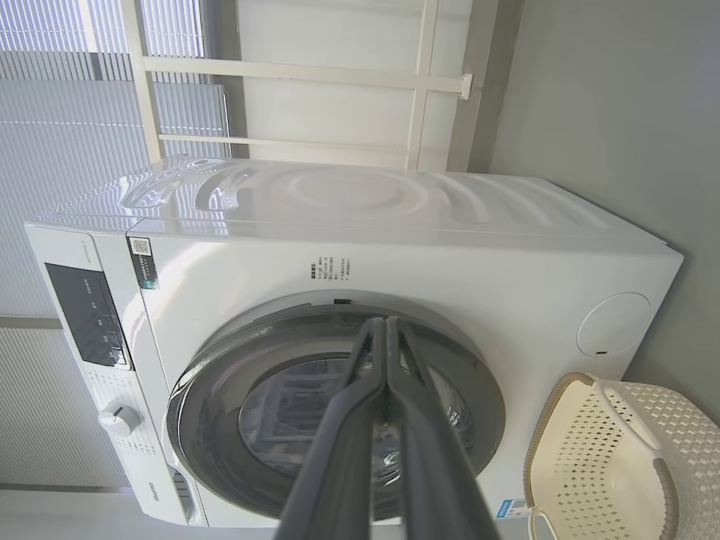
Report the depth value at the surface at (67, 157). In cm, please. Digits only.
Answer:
116.0
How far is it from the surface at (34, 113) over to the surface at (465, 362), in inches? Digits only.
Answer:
56.1
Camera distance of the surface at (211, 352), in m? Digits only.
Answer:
0.415
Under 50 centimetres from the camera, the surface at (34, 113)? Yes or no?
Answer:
no
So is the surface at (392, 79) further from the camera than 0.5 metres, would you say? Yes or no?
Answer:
yes
